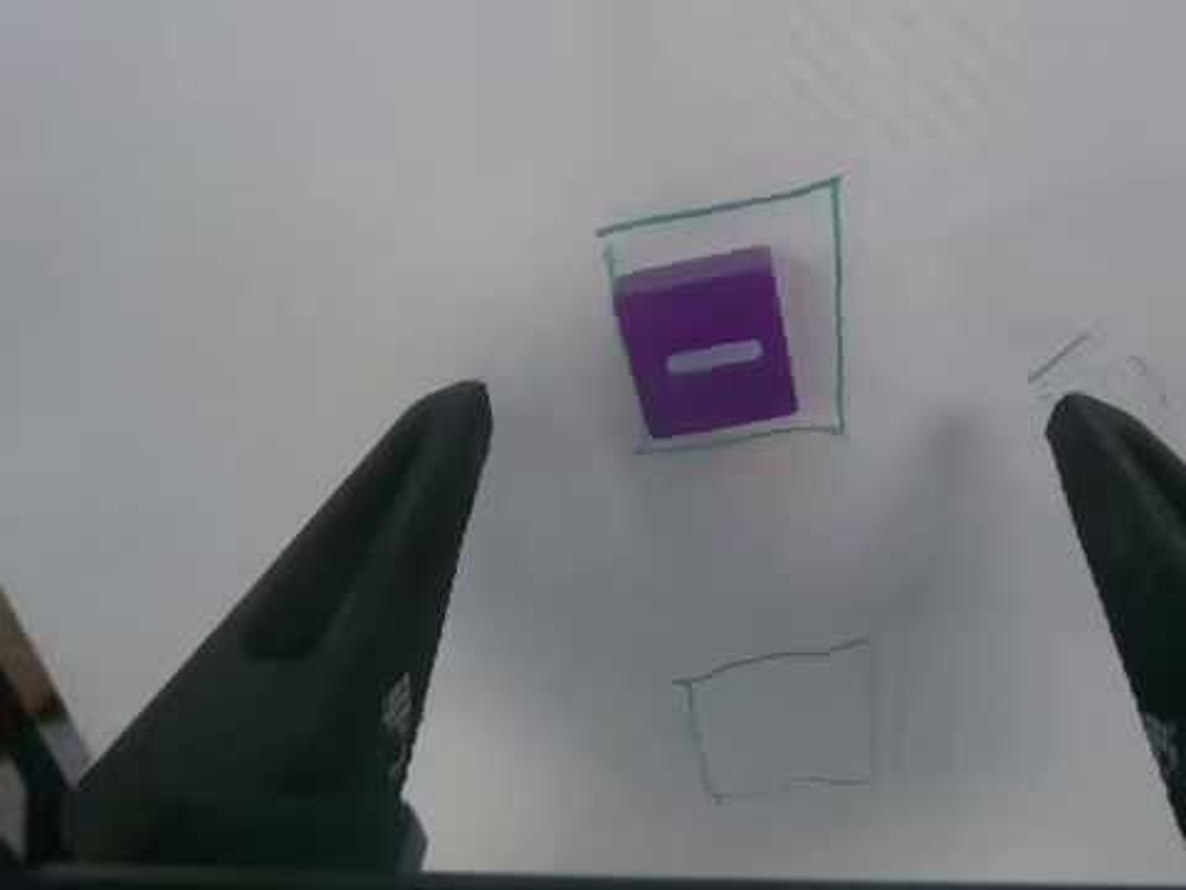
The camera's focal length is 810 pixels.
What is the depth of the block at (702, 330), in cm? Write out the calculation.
True size ≈ 3.2 cm
Endpoints: (688, 260), (722, 427)
Apparent size = sqrt((722 - 688)^2 + (427 - 260)^2) = 170 px
Depth = focal length * true size / apparent size = 810 * 3.2 / 170 = 15.2 cm
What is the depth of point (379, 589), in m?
0.087
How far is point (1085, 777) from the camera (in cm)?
22.5
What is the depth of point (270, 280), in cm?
15.7
